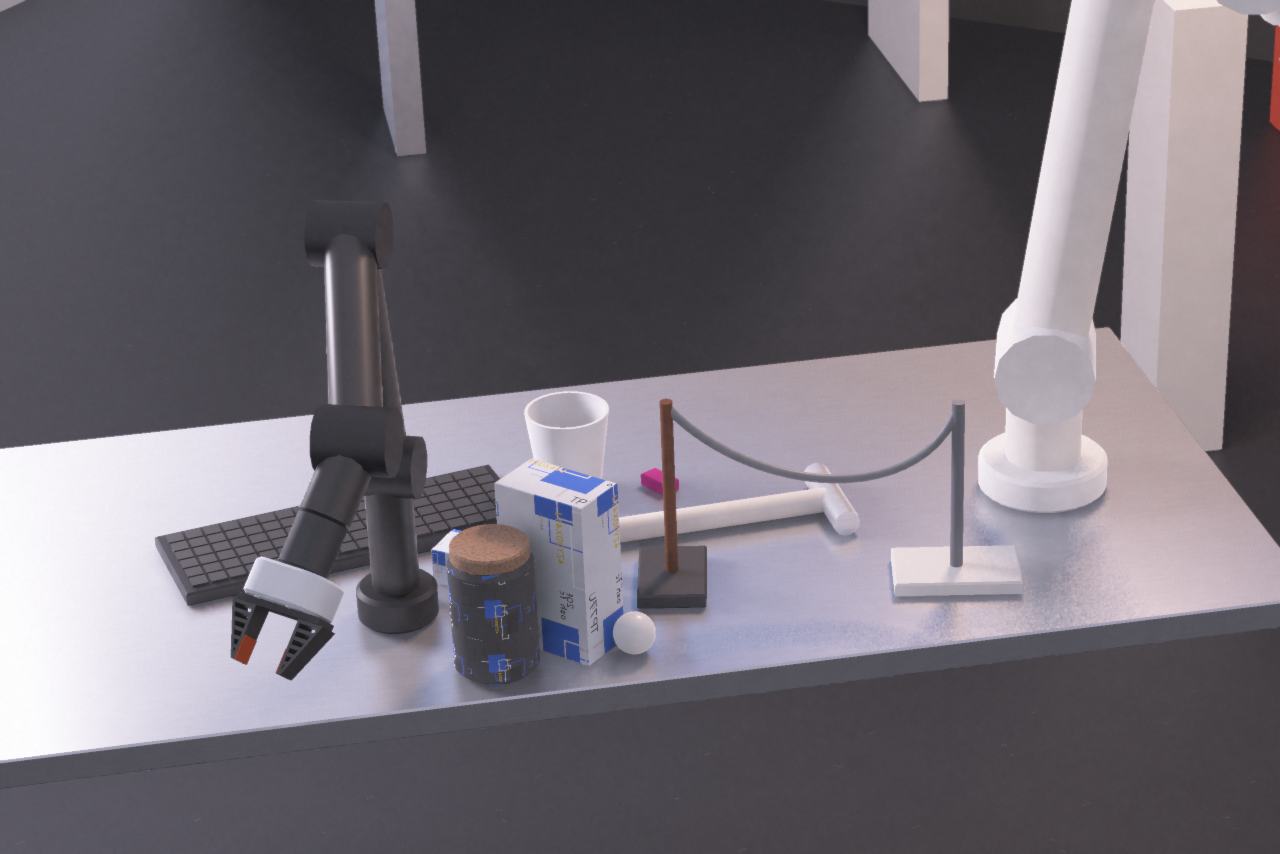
Q1. What's the distance to the ball at column 634, row 632 from the camera position (feet)? Reply in plain English.
A1. Around 8.8 ft.

Q2. So how far is the ball at column 634, row 632 from the box at column 568, row 554 (feet)? Reply in plain English.
A2. roughly 0.3 ft

Q3. Work out how far the box at column 568, row 554 is from the camera's viewpoint. (Unit: feet) Reply in plain English.
A3. The depth is 8.7 ft.

Q4. Is the jar at column 493, row 604 at less than 4 ft from the camera?
A4. No.

Q5. Estimate how far from the lens the hammer at column 752, row 511 is. (Unit: feet) Reply in plain English.
A5. Around 9.5 ft.

Q6. Do you think pixel column 74, row 373 or pixel column 358, row 325 is closer to the camera? Reply in plain English.
A6. Pixel column 358, row 325.

Q7. is pixel column 296, row 639 further away than 4 ft from cam
A7. Yes.

